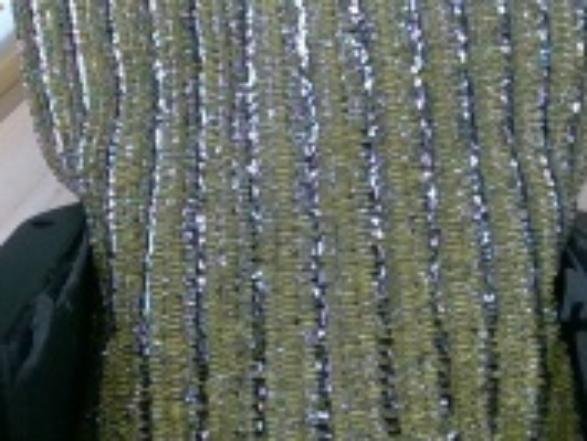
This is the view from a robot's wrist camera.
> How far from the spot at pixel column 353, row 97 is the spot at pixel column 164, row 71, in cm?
2.2 centimeters
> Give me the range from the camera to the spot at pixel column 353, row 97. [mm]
79 millimeters
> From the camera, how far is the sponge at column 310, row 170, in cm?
7.9 centimeters
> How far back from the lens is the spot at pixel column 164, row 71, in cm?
8.2 centimeters
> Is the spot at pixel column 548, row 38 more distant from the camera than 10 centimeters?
nope
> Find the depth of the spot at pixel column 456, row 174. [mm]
81 millimeters
